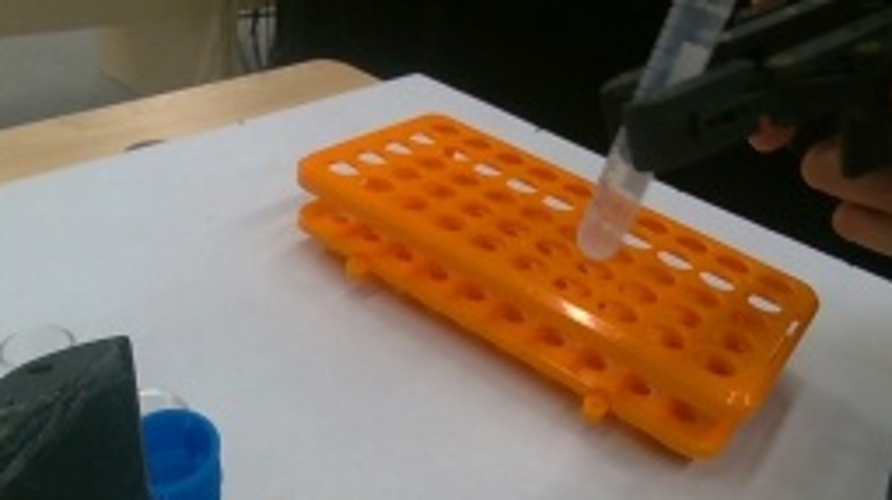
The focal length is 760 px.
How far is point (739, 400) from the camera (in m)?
0.293
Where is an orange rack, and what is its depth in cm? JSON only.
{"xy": [662, 326], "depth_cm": 32.2}
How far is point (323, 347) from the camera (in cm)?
34.7
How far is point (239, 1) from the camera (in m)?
1.712
